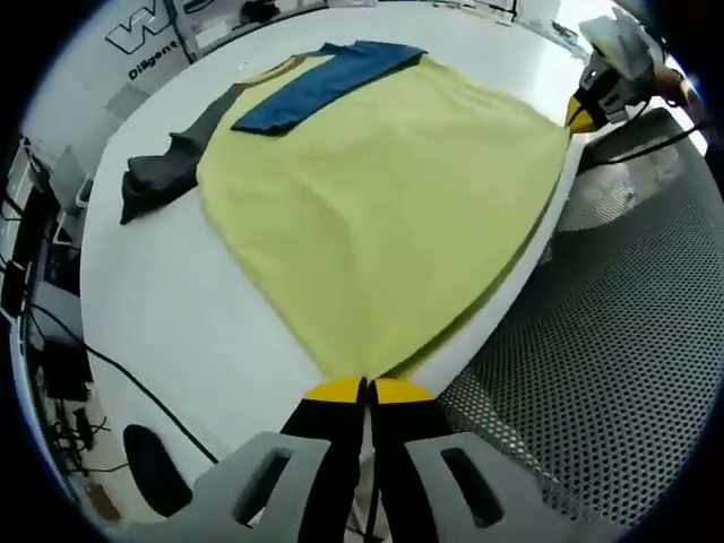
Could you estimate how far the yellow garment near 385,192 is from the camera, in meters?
~0.162 meters.
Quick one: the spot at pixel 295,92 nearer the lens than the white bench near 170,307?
No.
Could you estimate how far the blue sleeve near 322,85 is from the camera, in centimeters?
~22.1 centimeters.
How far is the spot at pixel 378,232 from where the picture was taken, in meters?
~0.152 meters.
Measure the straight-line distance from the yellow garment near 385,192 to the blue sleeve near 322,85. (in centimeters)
~18.9 centimeters.
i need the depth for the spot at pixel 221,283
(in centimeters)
~14.7 centimeters.
